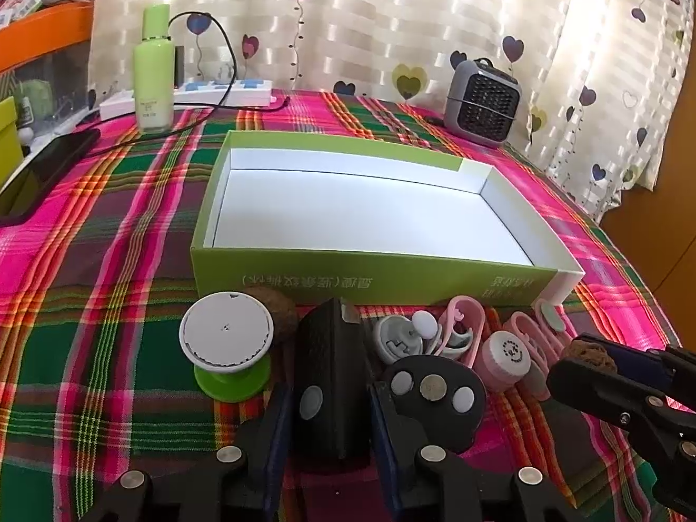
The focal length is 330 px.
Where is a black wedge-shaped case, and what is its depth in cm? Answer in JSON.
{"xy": [329, 373], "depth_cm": 10.9}
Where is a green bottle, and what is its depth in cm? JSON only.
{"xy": [154, 73], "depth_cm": 23.3}
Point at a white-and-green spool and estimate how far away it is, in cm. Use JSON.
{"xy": [227, 343], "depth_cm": 10.7}
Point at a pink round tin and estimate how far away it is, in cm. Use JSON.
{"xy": [506, 357], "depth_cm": 13.7}
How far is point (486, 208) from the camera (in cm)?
26.7
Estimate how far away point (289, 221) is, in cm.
20.1
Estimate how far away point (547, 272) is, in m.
0.17
